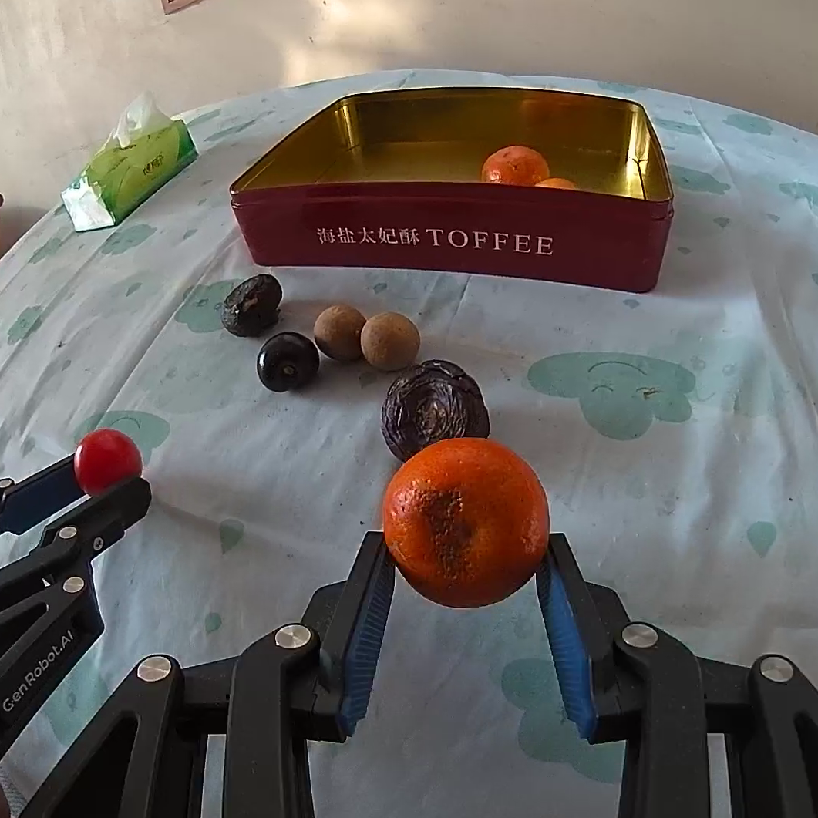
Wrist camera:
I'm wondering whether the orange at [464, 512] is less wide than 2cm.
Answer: no
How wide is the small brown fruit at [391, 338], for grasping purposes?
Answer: Best guess: 2.3cm.
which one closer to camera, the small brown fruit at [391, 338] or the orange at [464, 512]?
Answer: The orange, I think.
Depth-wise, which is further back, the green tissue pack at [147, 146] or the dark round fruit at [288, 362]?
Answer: The green tissue pack is farther.
